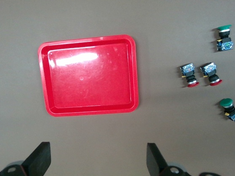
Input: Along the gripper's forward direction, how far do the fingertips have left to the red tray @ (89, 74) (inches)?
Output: around 17.2 inches
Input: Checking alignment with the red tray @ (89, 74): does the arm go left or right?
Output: left
